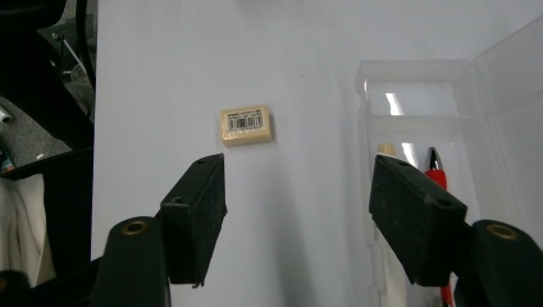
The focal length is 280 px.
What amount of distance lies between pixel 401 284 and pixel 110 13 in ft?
1.020

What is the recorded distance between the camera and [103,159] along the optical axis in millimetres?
197

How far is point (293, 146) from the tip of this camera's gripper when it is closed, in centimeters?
7.7

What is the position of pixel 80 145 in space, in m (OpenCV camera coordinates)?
(-0.329, -0.014, 0.476)

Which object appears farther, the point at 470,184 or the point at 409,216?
the point at 470,184

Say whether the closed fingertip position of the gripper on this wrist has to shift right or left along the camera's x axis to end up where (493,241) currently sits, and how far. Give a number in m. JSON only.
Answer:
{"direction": "right", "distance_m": 0.040}

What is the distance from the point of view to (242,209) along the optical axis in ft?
0.578

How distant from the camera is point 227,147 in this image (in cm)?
19.2

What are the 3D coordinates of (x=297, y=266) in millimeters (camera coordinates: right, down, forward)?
(15, 66, 161)

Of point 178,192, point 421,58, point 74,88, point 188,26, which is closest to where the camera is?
point 178,192

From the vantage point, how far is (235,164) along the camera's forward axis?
7.38 inches

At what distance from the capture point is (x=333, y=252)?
0.162 m

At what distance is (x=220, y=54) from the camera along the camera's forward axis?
222 mm

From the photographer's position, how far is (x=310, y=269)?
16.0 cm

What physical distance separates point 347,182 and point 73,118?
1.429 ft

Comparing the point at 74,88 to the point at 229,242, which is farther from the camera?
the point at 74,88

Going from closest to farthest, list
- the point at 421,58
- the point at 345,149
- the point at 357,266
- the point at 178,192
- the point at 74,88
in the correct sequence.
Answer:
the point at 178,192 → the point at 357,266 → the point at 345,149 → the point at 421,58 → the point at 74,88

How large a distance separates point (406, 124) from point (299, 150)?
7.5cm

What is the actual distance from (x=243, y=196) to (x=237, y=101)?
71 millimetres

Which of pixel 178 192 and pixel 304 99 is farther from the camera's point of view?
pixel 304 99

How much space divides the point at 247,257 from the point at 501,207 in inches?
6.01

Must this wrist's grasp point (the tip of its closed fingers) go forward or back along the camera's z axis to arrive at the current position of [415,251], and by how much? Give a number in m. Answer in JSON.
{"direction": "back", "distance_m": 0.038}

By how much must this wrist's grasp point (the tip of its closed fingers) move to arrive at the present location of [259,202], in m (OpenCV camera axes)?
(-0.016, 0.025, 0.064)

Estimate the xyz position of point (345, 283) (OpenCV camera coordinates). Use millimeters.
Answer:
(42, 73, 156)

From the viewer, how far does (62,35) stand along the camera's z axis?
1128 mm

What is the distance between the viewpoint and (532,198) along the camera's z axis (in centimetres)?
16.1

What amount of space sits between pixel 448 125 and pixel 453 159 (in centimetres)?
2.4
